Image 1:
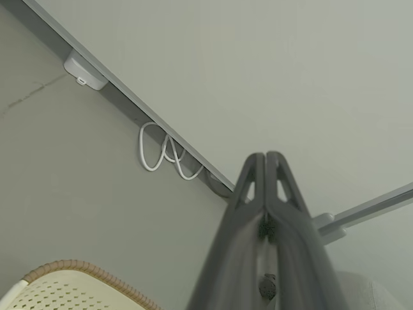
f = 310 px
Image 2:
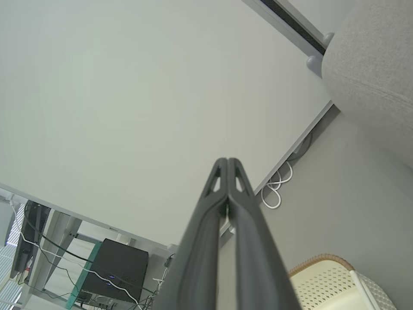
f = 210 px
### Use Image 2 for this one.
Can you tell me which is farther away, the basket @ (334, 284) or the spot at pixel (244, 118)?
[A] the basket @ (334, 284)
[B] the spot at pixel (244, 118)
B

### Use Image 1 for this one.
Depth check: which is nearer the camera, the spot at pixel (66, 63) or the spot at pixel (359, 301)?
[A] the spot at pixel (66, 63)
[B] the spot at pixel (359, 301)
B

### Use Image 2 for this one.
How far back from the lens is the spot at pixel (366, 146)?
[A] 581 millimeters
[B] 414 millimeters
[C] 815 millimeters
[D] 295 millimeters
A

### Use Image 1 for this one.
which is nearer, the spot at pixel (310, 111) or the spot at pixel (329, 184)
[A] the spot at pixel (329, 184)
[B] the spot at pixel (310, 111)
B

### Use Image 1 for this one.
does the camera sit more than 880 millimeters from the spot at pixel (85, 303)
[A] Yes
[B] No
B

